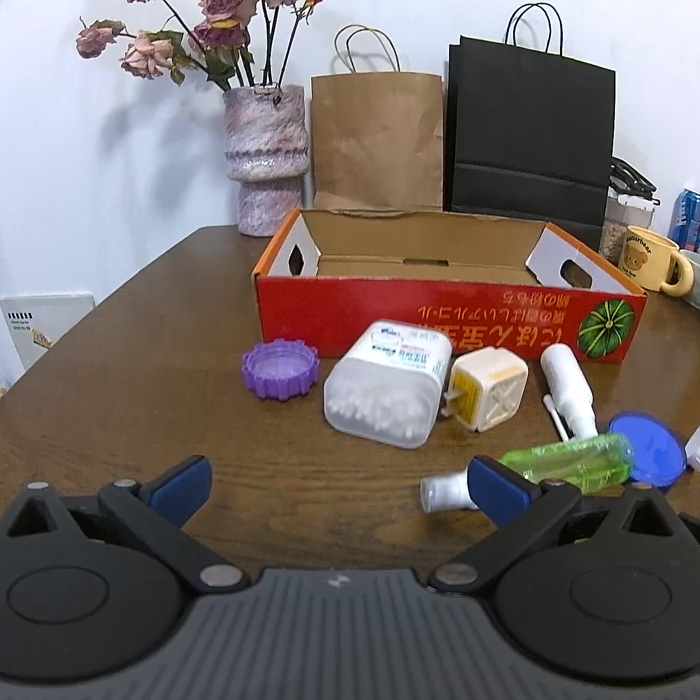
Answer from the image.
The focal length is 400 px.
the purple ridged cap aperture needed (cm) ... 5.3
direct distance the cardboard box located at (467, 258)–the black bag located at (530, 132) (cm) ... 22.8
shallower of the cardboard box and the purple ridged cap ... purple ridged cap
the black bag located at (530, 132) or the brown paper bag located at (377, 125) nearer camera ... black bag
